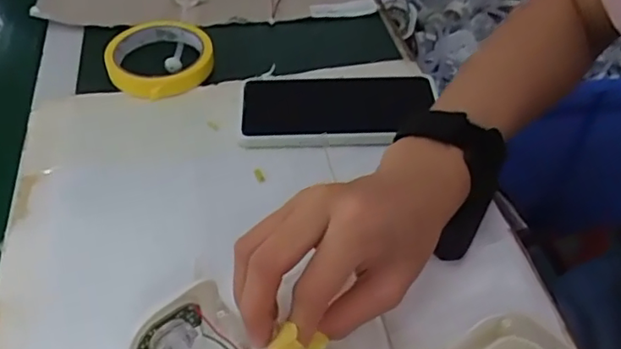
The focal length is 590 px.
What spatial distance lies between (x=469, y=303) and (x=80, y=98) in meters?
0.355

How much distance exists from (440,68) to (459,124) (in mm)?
372

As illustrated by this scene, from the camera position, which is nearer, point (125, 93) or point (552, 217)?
point (125, 93)

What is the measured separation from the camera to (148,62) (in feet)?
1.854

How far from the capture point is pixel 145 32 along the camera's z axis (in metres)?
0.550

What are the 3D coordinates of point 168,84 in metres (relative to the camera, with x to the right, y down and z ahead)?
(-0.121, -0.077, 0.501)

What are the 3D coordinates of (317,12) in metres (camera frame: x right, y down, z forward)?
(0.007, -0.165, 0.598)

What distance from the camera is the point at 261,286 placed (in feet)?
0.903

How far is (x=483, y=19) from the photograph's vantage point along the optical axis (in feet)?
2.392

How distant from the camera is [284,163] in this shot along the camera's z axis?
1.476ft

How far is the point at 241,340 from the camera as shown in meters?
0.324

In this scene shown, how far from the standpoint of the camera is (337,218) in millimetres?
280

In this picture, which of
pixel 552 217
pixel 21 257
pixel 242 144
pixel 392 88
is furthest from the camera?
pixel 552 217

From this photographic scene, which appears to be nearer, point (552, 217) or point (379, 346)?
point (379, 346)

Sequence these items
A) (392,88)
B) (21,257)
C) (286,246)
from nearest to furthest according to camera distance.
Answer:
(286,246) < (21,257) < (392,88)

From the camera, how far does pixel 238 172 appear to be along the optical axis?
444mm

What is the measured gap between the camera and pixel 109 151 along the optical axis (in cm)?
46.0

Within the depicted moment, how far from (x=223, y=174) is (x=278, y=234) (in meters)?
0.167

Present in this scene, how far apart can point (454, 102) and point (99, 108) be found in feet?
0.956

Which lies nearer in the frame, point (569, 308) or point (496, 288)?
point (496, 288)

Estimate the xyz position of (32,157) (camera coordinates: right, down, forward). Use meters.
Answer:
(-0.215, -0.013, 0.456)

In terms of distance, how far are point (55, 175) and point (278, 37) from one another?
0.270 m

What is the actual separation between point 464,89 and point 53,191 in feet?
0.991
